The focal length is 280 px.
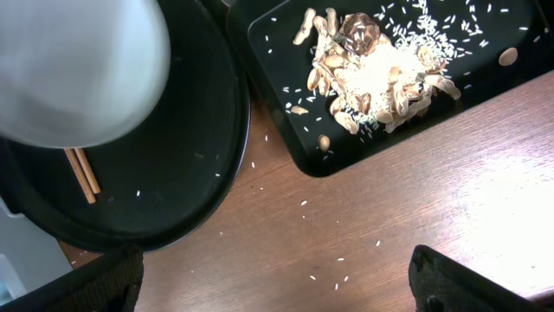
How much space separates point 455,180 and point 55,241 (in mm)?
503

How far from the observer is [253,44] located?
30.1 centimetres

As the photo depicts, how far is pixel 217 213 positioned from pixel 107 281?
0.263m

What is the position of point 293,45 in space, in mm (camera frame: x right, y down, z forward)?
(19, -115, 294)

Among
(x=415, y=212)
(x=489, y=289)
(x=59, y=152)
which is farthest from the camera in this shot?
(x=59, y=152)

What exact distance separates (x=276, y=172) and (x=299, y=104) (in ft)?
0.262

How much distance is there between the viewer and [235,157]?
1.033 feet

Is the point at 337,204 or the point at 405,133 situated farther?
the point at 337,204

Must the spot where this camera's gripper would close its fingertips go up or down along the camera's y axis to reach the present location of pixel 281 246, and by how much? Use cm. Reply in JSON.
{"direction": "down", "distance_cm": 7.2}

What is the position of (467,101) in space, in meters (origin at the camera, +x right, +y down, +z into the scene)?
(0.185, -0.051, 0.268)

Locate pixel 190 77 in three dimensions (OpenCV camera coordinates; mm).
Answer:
(-95, -88, 317)

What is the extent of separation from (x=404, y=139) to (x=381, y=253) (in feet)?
0.425

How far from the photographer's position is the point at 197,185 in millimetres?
331

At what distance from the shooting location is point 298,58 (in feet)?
0.967

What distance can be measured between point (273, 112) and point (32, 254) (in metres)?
0.353

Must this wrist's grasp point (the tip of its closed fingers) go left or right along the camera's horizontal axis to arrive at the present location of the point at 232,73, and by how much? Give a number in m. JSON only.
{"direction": "left", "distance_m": 0.046}

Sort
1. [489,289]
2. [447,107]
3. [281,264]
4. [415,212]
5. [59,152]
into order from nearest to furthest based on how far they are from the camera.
[489,289], [447,107], [415,212], [281,264], [59,152]

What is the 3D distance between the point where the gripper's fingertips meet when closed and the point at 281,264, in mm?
255

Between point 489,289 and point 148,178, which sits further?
point 148,178

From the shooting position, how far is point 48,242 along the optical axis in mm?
373

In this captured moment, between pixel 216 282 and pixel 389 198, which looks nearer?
pixel 389 198

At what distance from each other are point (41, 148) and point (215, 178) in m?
0.243

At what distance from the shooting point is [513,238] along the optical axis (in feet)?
0.933

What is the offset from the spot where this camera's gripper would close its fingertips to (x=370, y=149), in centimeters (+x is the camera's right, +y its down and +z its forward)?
(9.9, -4.1, 19.4)

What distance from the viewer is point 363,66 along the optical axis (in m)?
0.278

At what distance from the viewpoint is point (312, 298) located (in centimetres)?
33.0

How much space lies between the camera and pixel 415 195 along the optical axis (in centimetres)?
29.6
